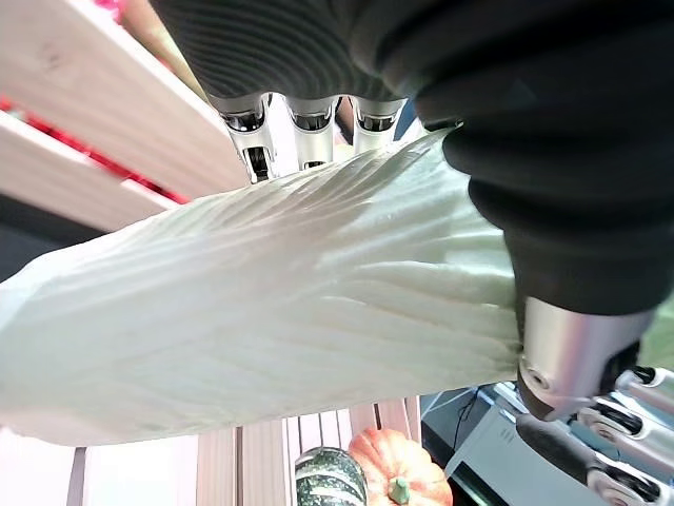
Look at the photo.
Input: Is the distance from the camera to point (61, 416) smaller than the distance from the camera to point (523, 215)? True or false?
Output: False.
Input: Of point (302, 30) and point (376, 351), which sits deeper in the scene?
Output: Point (376, 351).
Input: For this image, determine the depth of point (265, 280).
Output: 92 mm.
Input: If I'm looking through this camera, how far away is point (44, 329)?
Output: 104 mm.
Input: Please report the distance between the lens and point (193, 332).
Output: 96 mm.
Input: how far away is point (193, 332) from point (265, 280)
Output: 27 mm.
